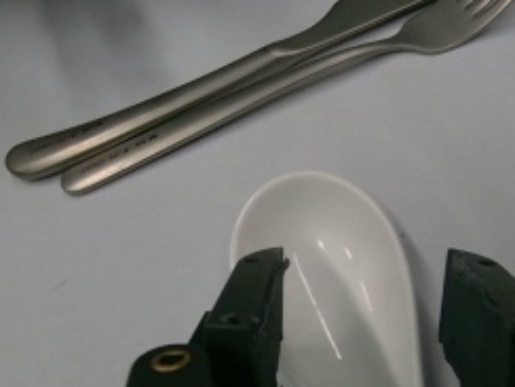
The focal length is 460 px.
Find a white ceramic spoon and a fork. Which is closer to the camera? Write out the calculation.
White ceramic spoon: pixel (351, 358), depth ≈ 11.8 cm
Fork: pixel (456, 17), depth ≈ 16.5 cm
Compare the depths: 11.8 < 16.5
Answer: white ceramic spoon
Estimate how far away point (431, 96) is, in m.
0.154
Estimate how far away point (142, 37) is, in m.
0.198
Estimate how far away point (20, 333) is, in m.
0.139
